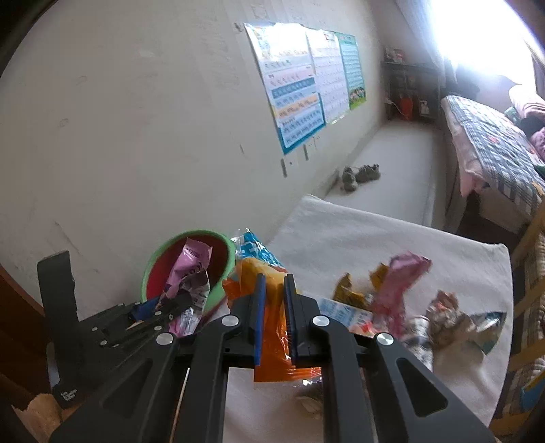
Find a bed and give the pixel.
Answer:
[493, 150]

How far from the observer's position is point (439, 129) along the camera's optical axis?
1570mm

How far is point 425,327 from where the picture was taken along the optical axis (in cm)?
20.0

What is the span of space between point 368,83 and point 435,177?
988 millimetres

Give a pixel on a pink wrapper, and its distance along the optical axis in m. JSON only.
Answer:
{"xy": [398, 283], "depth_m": 0.246}

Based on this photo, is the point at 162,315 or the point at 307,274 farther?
the point at 307,274

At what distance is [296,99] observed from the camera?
0.787 meters

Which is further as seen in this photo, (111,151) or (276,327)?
(111,151)

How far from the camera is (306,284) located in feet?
1.144

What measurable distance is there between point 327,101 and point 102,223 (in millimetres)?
1152

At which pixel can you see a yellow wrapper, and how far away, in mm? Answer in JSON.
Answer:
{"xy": [347, 291], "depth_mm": 281}

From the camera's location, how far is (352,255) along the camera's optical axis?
0.362 m

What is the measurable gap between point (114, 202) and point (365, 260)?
0.584m

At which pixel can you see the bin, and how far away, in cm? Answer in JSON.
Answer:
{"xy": [156, 275], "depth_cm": 45.3}

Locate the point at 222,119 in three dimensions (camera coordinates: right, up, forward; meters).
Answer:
(-0.159, 0.345, 0.575)

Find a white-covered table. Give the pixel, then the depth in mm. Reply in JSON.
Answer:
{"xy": [374, 238], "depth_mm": 373}

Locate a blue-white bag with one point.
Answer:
(487, 327)

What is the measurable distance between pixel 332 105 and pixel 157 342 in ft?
4.227

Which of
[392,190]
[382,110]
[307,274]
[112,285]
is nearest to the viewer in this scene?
[307,274]

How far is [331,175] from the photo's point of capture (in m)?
1.228

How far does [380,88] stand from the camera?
161.7 cm

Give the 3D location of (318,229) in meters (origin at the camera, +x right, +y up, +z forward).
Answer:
(0.094, 0.001, 0.428)

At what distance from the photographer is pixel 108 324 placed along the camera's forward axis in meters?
0.142
